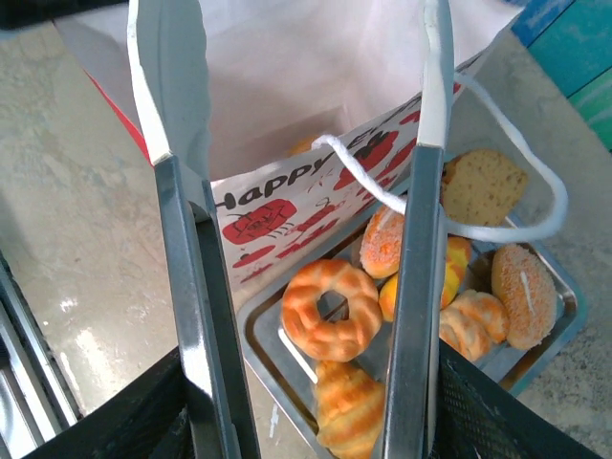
the depth at the grey metal tray near 262,334? I need it in centimeters. Reply in plain English. From the viewpoint of this photo, the grey metal tray near 262,334 is 39.5 centimetres away.
the depth at pixel 31,185? I need it in centimeters. Reply in plain English. From the viewpoint of this photo, pixel 31,185 is 40.5 centimetres away.
the depth at pixel 24,375? I need it in centimeters. Reply in plain English. From the viewpoint of this photo, pixel 24,375 is 36.1 centimetres away.
